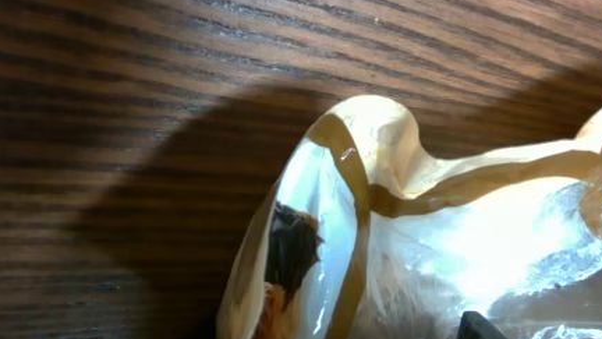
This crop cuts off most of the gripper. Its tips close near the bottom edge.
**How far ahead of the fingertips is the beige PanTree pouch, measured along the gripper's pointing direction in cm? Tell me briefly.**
Close to 2.3 centimetres.

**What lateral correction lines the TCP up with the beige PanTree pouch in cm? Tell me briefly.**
Something like 6.6 centimetres to the right.

